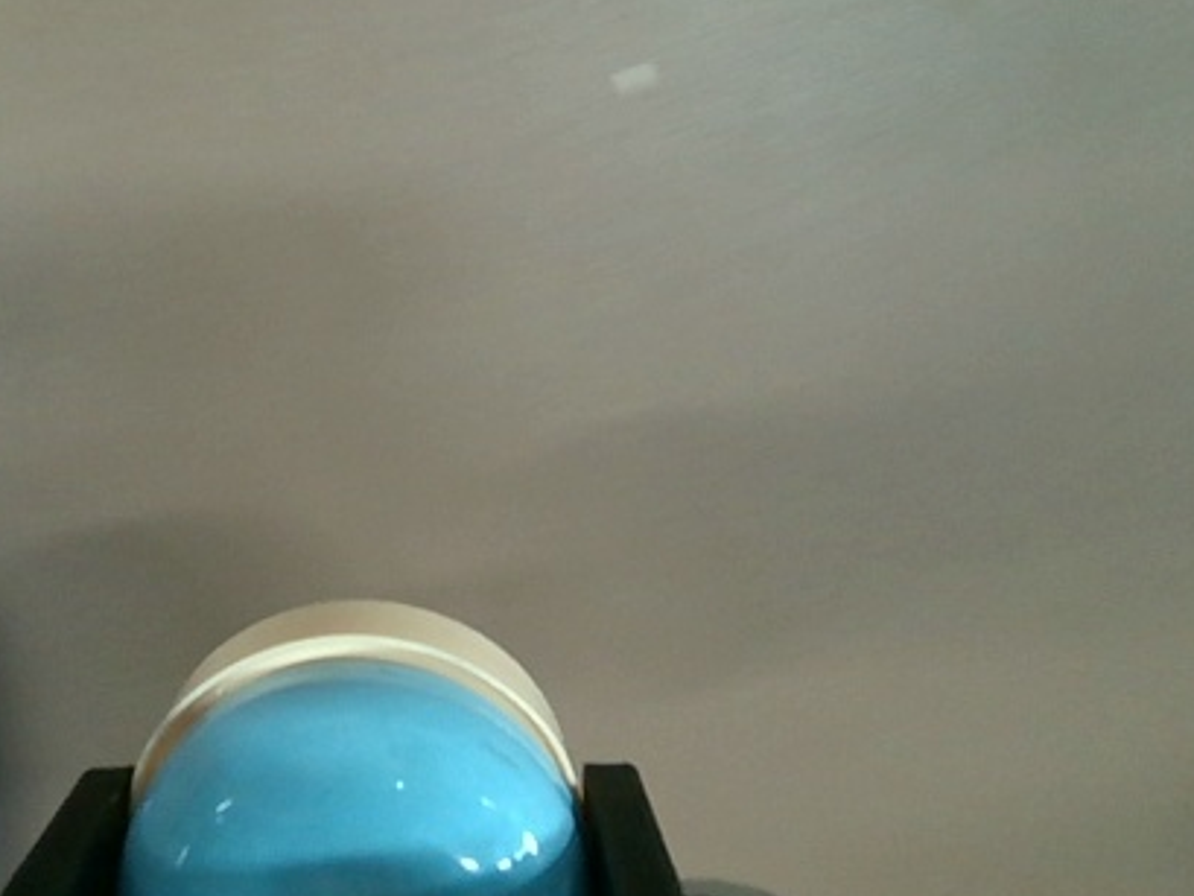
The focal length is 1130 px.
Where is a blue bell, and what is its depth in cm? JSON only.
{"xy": [354, 821], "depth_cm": 12.4}
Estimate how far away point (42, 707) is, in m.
0.26
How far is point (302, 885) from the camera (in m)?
0.12
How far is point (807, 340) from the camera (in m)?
0.25
